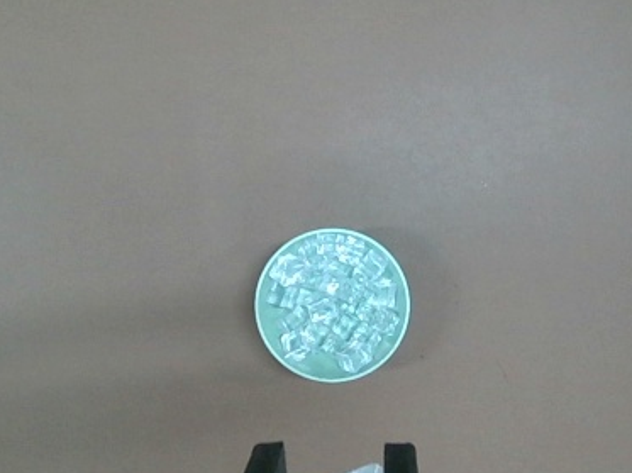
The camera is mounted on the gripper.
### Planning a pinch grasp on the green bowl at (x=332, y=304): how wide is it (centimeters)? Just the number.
13.7

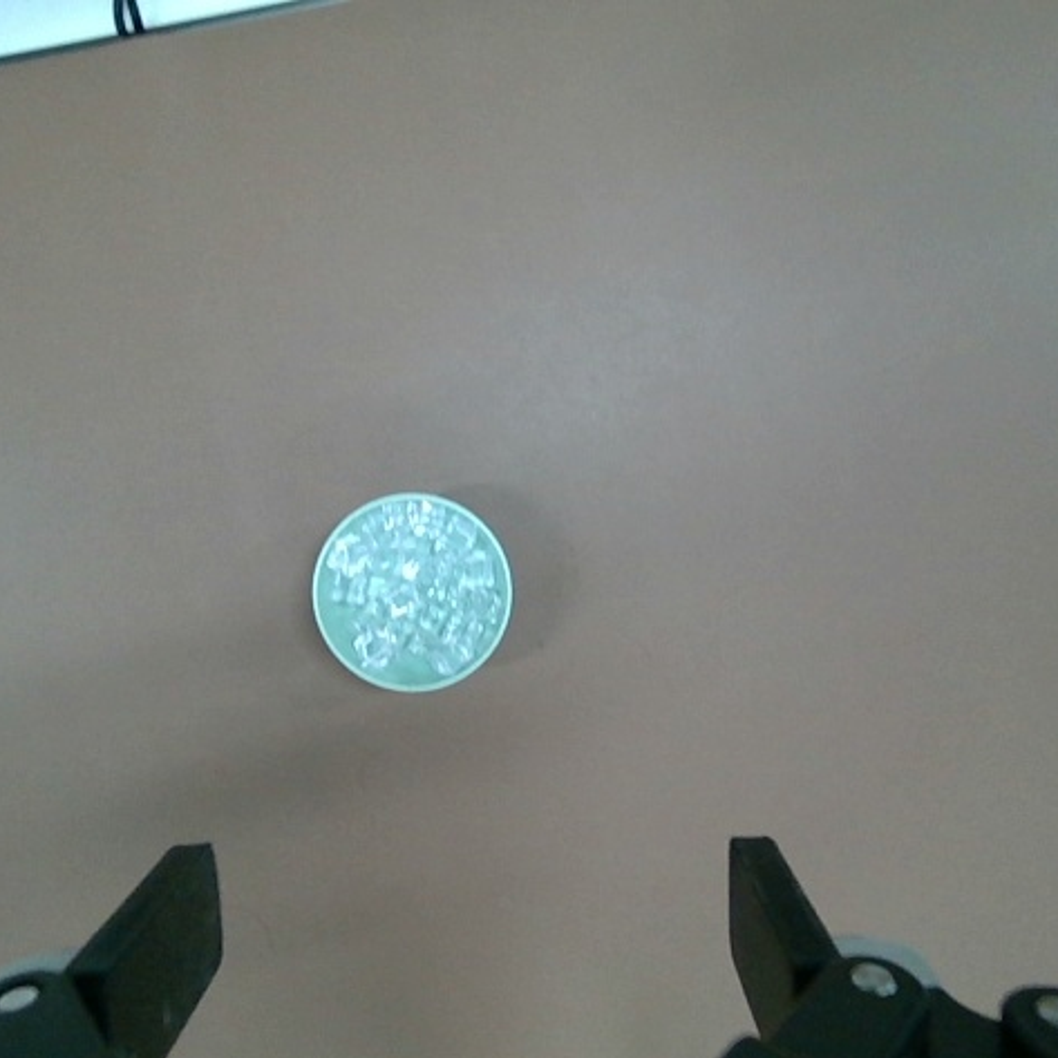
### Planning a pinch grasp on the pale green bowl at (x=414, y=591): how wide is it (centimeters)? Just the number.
13.7

